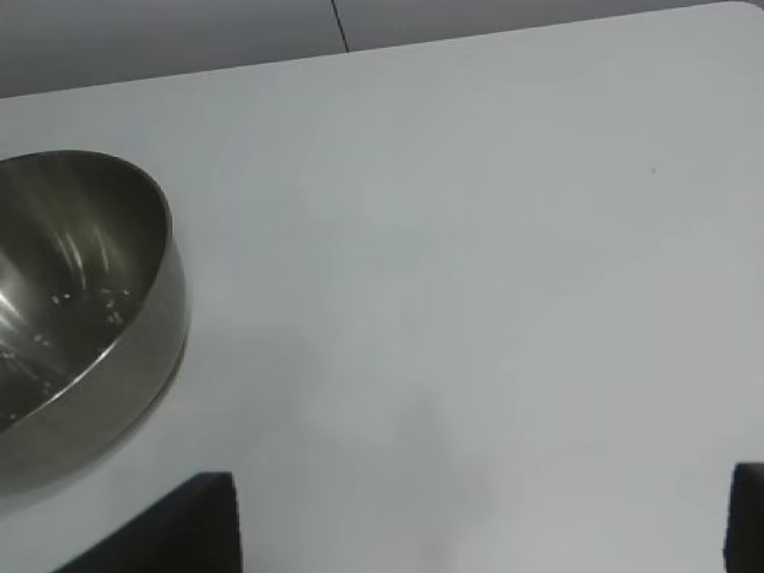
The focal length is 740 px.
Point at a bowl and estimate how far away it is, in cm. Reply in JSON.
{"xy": [138, 341], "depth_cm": 37.1}
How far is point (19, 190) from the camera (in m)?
0.465
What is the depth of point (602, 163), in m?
0.510
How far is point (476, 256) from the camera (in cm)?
47.3
